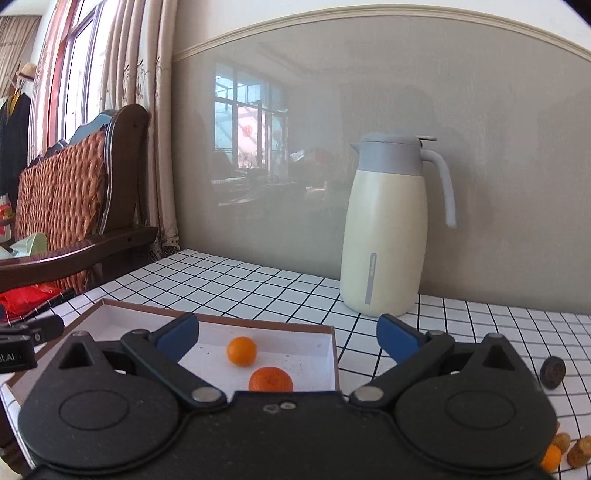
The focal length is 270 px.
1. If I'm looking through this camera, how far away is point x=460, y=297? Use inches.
Roughly 18.1 in.
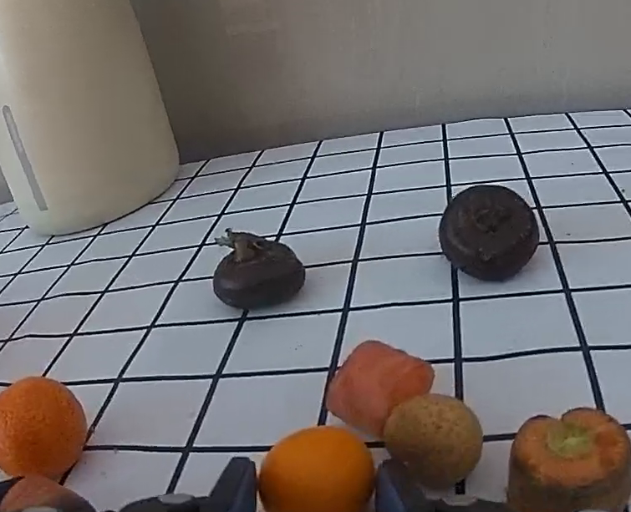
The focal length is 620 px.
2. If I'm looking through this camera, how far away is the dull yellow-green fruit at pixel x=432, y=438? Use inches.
Roughly 6.4 in.
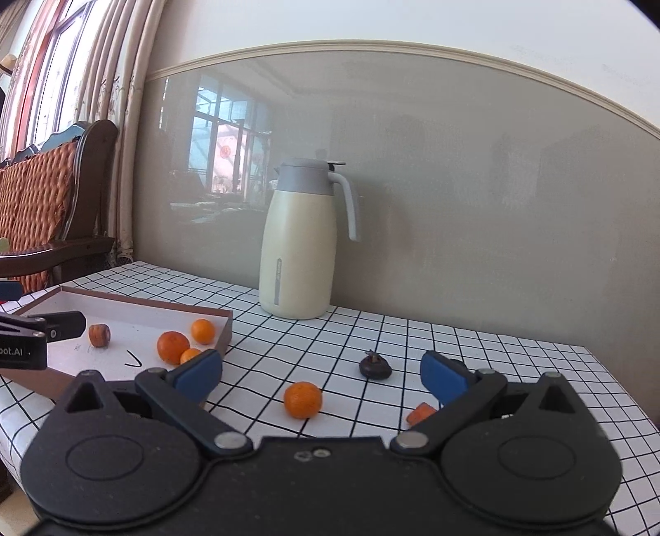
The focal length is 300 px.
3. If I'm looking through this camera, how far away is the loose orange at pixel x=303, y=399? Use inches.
Roughly 11.3 in.
